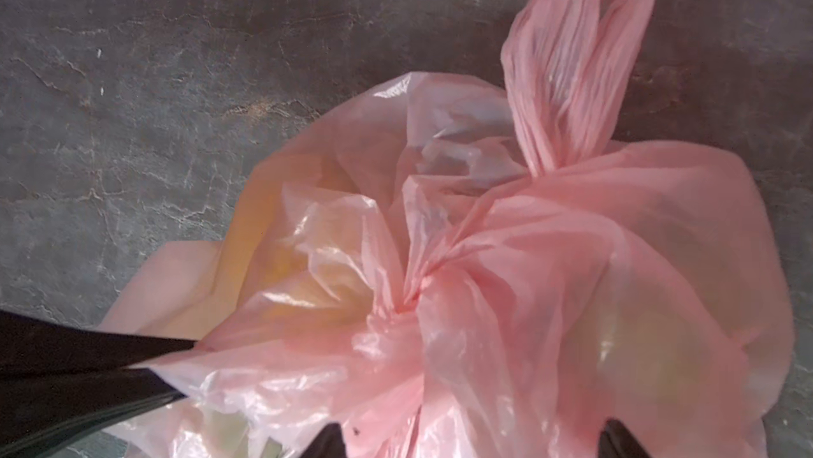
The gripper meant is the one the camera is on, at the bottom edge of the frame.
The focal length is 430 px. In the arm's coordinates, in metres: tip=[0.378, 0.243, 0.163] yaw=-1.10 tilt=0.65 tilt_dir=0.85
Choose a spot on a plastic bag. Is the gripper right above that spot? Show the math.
Plastic bag: pixel (475, 277)
Going straight down, the gripper lands at: (463, 446)
Offset right in the picture ≈ 0.002 m
Offset up in the picture ≈ 0.035 m
Picture right, in the arm's axes = (cos(yaw), sin(yaw)) = (cos(-1.10), sin(-1.10)) = (0.454, -0.891)
Picture up, in the arm's axes = (-sin(yaw), cos(yaw)) = (0.891, 0.454)
Move = offset right × picture right + offset up × picture up = 0.002 × (0.454, -0.891) + 0.035 × (0.891, 0.454) = (0.032, 0.014) m
Target = tip + move = (0.378, 0.243) + (0.032, 0.014) = (0.410, 0.257) m
Length of the move = √(0.032² + 0.014²) = 0.035 m
Lined up (within 0.02 m)? 0.035 ≥ 0.02, so no
